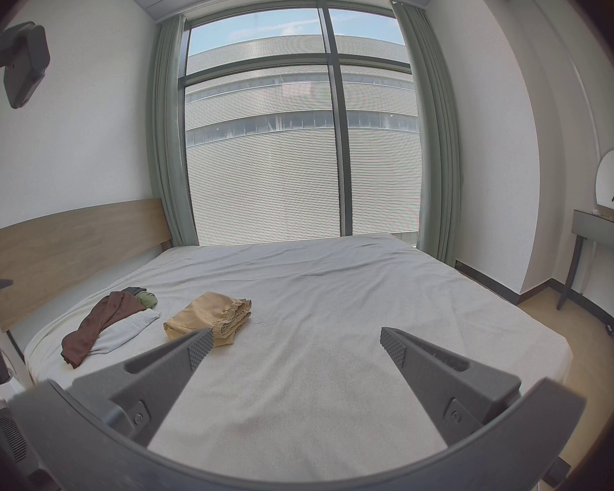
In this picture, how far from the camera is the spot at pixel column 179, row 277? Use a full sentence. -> The estimated depth of the spot at pixel column 179, row 277 from the camera is 83.6cm.
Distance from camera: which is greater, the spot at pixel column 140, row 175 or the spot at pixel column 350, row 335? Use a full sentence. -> Measured from the camera, the farther of the spot at pixel column 140, row 175 and the spot at pixel column 350, row 335 is the spot at pixel column 140, row 175.
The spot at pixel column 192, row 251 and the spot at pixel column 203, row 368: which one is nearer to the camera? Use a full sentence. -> In the comparison between the spot at pixel column 192, row 251 and the spot at pixel column 203, row 368, the closer to the camera is the spot at pixel column 203, row 368.
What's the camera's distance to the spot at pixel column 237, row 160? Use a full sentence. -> The spot at pixel column 237, row 160 sits 139.8cm from the camera.
